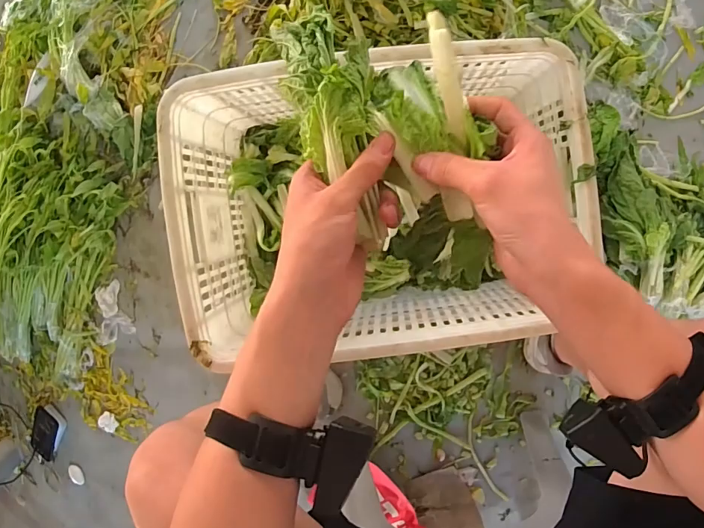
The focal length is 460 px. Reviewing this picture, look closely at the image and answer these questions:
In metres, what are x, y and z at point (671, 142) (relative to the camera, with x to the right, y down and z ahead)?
(0.653, -0.261, 0.764)

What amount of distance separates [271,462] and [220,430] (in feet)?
0.138

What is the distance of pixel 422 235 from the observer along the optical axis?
343 mm

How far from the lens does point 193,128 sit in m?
0.606

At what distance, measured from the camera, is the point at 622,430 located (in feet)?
0.828

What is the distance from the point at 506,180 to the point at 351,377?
650 mm

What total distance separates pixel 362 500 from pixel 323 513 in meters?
0.376

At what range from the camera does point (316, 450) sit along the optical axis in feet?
0.952

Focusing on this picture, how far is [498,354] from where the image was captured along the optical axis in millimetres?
835

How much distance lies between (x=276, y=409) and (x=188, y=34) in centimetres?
81.9

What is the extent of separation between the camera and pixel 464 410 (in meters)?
0.840

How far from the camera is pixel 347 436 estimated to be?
0.291m

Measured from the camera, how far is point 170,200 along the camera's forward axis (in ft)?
1.759

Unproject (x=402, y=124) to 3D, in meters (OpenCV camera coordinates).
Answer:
(0.034, -0.101, 0.322)

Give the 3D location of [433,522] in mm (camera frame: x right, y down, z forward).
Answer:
(141, 544, 850)

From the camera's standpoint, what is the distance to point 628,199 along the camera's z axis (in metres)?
0.693
